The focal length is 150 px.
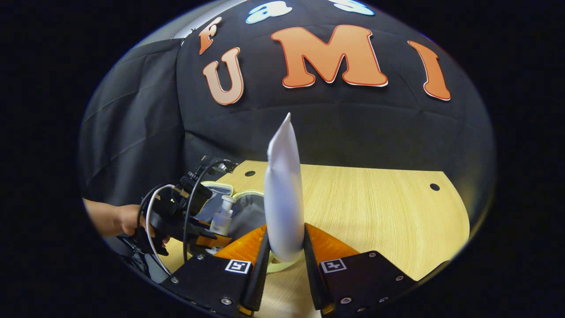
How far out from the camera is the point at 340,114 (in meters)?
0.438

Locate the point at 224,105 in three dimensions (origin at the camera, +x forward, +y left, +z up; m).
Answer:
(0.581, 0.287, 0.317)

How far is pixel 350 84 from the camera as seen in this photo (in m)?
0.351

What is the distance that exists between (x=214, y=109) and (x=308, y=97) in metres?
0.476

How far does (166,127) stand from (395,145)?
1.124 meters

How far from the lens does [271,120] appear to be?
55.6 cm

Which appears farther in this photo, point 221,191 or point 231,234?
point 221,191

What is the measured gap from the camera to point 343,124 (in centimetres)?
45.6

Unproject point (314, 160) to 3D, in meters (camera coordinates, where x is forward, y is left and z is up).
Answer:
(0.611, -0.136, 0.017)

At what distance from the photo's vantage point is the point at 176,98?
0.610 meters

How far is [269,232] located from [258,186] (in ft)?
1.574

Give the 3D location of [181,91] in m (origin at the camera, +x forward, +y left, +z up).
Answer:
(0.589, 0.637, 0.507)

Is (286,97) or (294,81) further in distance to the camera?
(286,97)

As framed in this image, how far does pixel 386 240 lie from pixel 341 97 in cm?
49.9

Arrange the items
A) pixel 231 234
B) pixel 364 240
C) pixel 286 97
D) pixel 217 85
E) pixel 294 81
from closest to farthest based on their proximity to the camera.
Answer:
pixel 364 240
pixel 231 234
pixel 294 81
pixel 286 97
pixel 217 85

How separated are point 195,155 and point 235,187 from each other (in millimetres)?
454

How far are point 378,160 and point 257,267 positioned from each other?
1.944 ft

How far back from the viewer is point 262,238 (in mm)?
109

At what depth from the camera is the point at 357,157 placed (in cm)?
51.9

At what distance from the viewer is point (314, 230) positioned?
0.397 feet

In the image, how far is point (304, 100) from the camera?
1.479ft

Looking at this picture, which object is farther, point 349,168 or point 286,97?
point 349,168

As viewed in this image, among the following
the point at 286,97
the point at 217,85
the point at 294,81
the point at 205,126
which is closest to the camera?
the point at 294,81
